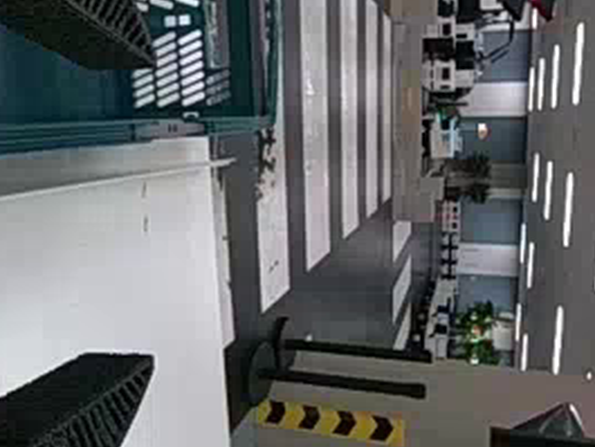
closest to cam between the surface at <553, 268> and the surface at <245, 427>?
The surface at <245, 427>.

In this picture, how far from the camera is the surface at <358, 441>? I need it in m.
2.48m.

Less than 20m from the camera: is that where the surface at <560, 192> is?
Yes.

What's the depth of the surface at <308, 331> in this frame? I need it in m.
3.47m.

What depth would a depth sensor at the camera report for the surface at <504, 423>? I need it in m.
2.35m.

